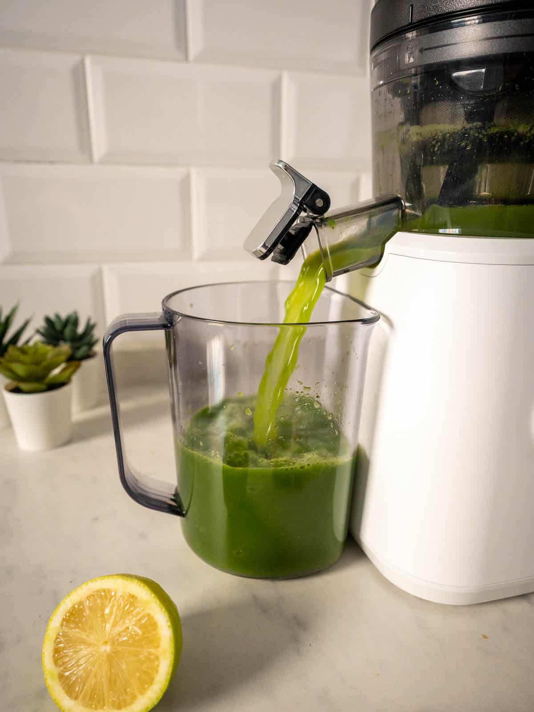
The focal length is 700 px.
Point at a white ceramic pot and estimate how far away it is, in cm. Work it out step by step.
Position in the image: (87, 383)
Edges: (79, 412), (97, 353)
Size in the image = √((97 − 79)² + (412 − 353)²) = 62 px
Actual size ≈ 5.2 cm
Distance = focal length × actual size / size in the image = 700 × 5.2 / 62 = 58.7 cm
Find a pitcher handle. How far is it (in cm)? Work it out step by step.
Position in the image: (127, 473)
Edges: (123, 314), (149, 507)
Size in the image = √((149 − 123)² + (507 − 314)²) = 195 px
Actual size ≈ 10.5 cm
Distance = focal length × actual size / size in the image = 700 × 10.5 / 195 = 37.7 cm
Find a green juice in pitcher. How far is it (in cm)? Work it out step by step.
Position in the image: (270, 467)
Edges: (250, 575), (309, 259)
Size in the image = √((309 − 250)² + (575 − 259)²) = 321 px
Actual size ≈ 16.5 cm
Distance = focal length × actual size / size in the image = 700 × 16.5 / 321 = 36.0 cm
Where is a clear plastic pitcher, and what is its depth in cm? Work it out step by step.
Position in the image: (219, 429)
Edges: (243, 284), (269, 576)
Size in the image = √((269 − 243)² + (576 − 284)²) = 293 px
Actual size ≈ 15.1 cm
Distance = focal length × actual size / size in the image = 700 × 15.1 / 293 = 36.1 cm
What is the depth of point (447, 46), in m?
0.32
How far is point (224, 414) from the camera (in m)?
0.36
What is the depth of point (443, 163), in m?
0.34
